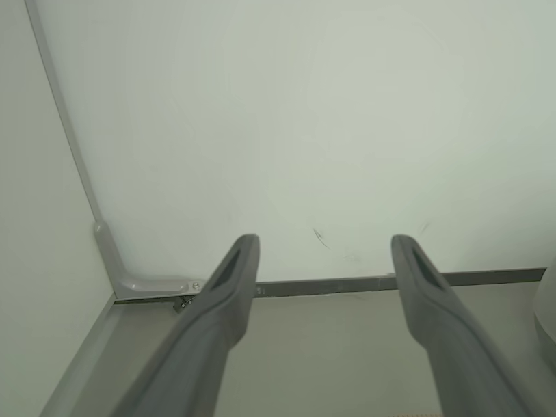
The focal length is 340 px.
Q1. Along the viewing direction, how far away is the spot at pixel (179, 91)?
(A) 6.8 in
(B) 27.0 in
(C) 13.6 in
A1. B

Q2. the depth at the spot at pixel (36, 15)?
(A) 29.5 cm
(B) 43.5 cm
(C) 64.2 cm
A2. C

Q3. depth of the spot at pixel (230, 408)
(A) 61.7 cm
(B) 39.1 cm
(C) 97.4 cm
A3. A

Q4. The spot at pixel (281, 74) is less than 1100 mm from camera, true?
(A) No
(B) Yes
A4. B

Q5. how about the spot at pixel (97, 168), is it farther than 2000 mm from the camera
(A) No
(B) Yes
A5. A

